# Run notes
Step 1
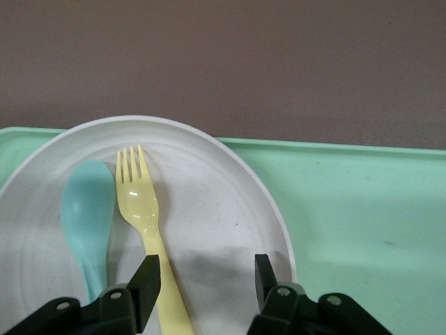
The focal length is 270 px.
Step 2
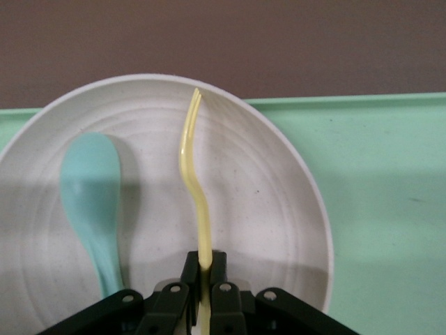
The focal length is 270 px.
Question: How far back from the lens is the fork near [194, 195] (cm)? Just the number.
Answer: 15.8

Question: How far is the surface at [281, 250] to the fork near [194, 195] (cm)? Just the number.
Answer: 6.0

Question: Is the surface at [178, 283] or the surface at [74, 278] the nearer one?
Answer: surface at [178, 283]

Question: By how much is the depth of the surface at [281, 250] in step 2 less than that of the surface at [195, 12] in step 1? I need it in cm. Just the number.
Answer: 3.6

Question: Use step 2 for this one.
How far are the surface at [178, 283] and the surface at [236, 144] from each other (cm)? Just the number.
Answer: 8.0

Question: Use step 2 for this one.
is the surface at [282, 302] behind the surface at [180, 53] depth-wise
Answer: no

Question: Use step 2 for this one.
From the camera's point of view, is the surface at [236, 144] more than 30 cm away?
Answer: no

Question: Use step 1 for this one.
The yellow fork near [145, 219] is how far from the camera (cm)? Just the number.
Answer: 17.4

